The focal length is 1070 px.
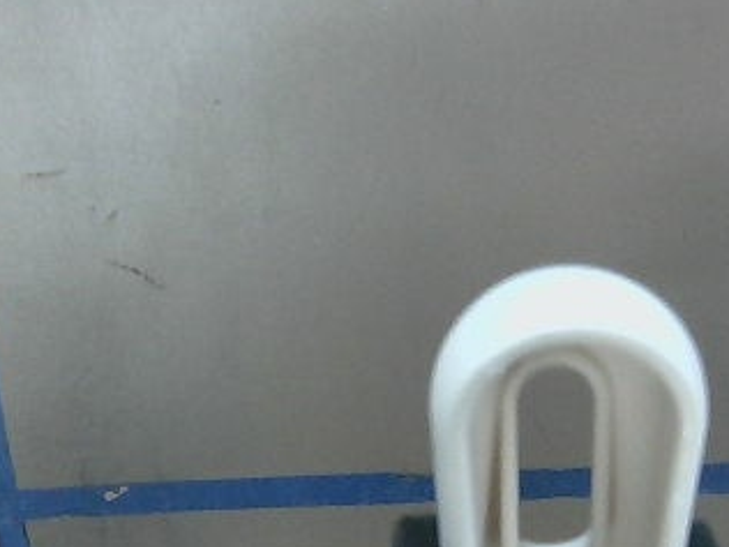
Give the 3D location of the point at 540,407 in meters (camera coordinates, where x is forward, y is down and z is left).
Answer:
(0.293, 0.037, -0.049)

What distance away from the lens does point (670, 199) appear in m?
0.28

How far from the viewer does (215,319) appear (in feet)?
1.00

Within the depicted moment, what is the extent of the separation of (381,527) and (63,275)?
0.12 meters

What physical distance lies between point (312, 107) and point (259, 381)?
7.8 cm

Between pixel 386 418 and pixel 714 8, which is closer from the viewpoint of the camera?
pixel 714 8

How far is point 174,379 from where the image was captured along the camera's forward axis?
0.31 metres

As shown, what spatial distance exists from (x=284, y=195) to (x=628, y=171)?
9.3 centimetres

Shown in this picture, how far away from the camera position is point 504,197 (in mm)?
287

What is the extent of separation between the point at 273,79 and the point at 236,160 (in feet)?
0.08

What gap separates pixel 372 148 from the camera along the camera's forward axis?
0.953 feet

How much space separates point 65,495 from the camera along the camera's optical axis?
0.32 meters

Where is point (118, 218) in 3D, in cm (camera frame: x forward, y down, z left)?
(30.3, -1.5, 6.7)

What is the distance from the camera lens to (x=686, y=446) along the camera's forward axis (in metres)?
0.12

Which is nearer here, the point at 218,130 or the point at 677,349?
the point at 677,349

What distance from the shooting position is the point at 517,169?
28.6 cm

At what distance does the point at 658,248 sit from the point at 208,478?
14.4 centimetres

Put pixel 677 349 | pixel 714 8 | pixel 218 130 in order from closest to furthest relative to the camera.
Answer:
pixel 677 349 → pixel 714 8 → pixel 218 130

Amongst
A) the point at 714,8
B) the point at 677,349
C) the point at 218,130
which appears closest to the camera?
the point at 677,349

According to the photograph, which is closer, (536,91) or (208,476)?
(536,91)

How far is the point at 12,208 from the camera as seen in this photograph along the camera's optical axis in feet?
1.01

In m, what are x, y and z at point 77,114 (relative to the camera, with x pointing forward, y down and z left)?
(0.300, -0.043, 0.077)

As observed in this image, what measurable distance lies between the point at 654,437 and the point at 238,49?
19.7cm
